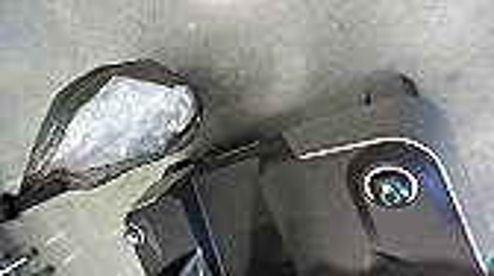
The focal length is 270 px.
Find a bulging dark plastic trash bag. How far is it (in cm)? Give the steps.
Pixel: (122, 121)
Edges: (30, 156), (185, 87)
Apparent size = √((185 - 30)² + (156 - 87)²) = 170 px
Real size ≈ 28.9 cm
Distance from the camera = focal length · real size / apparent size = 270 · 28.9 / 170 = 45.9 cm
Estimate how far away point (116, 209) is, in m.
1.16
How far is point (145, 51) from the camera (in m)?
0.76
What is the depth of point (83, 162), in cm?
46.0
